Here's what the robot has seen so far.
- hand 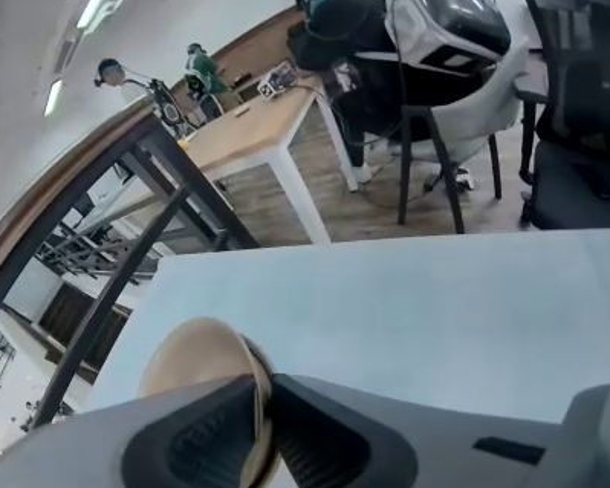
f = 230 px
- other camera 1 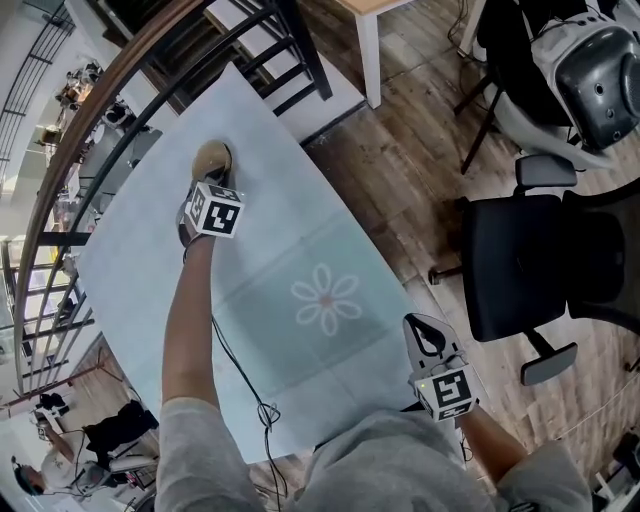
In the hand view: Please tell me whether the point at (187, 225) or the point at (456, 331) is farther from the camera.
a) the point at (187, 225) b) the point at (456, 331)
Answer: a)
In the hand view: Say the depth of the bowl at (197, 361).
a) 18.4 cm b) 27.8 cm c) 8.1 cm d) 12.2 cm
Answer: d)
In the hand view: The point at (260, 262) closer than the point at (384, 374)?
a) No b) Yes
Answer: a)
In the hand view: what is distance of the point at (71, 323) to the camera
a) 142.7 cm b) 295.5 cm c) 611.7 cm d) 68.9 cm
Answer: b)
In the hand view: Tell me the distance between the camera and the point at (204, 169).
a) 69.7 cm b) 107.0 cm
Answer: a)
